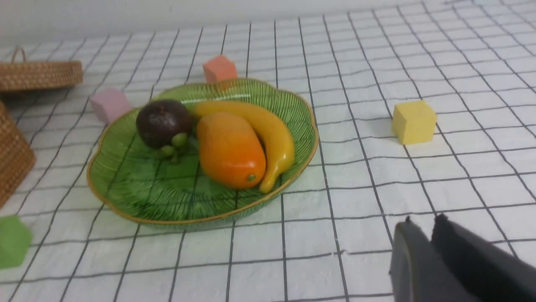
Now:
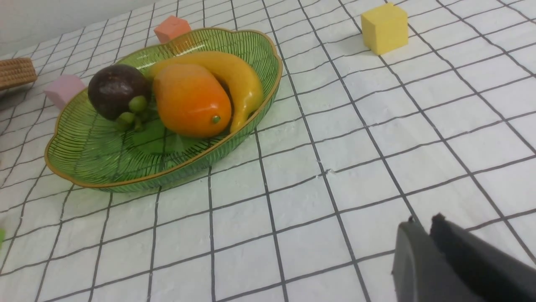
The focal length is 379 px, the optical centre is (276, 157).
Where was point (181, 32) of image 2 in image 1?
[228, 75]
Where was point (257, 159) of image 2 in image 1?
[279, 222]
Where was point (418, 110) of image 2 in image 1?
[432, 211]
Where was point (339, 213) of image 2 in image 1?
[348, 296]
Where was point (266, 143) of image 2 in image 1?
[290, 207]
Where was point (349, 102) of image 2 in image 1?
[371, 185]
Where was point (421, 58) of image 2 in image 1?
[442, 158]
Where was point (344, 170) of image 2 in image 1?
[357, 254]
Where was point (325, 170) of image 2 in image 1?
[341, 250]
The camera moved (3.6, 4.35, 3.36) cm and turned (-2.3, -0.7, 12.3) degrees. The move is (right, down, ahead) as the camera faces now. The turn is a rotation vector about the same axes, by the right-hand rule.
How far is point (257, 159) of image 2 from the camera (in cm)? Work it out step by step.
In image 1: (279, 222)
Lens distortion: small
With the camera's turn undone = (279, 222) rotated by (2.3, 0.7, -12.3) degrees = (296, 204)
Parallax in y = 204 − 159 = 45 px
Pixels from centre = 204 − 157 = 47 px
Depth = (focal length × move down − pixels from centre × move ahead) ÷ parallax = (379 × 4.35 − 47 × 3.36) ÷ 45 = (1648.65 − 157.92) ÷ 45 = 1490.73 ÷ 45 = 33.1 cm
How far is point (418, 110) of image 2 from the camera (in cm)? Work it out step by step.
In image 1: (432, 211)
Lens distortion: small
With the camera's turn undone = (432, 211) rotated by (2.3, 0.7, -12.3) degrees = (443, 161)
Parallax in y = 161 − 110 = 51 px
Pixels from centre = 161 − 157 = 4 px
Depth = (focal length × move down − pixels from centre × move ahead) ÷ parallax = (379 × 4.35 − 4 × 3.36) ÷ 51 = (1648.65 − 13.44) ÷ 51 = 1635.21 ÷ 51 = 32.1 cm
